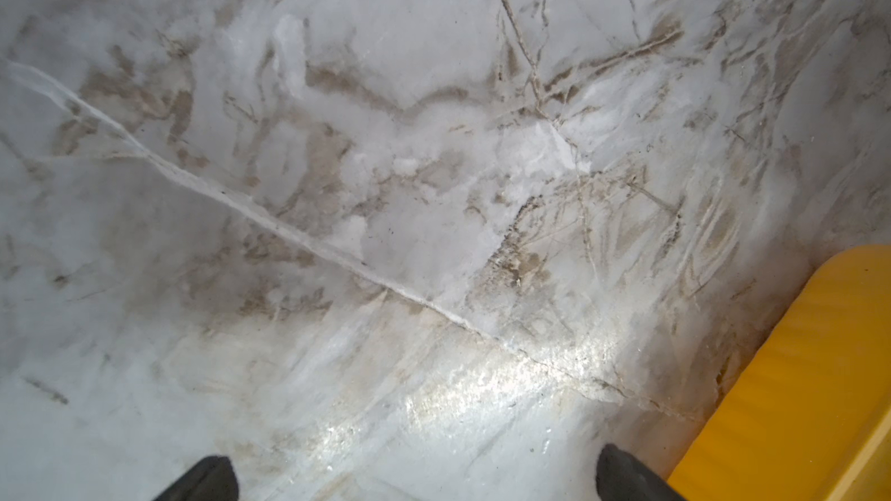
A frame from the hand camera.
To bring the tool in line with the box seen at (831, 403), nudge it right.
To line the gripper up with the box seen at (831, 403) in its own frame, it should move 183 millimetres to the right and 40 millimetres down.
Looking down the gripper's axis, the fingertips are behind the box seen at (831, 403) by 60 millimetres.
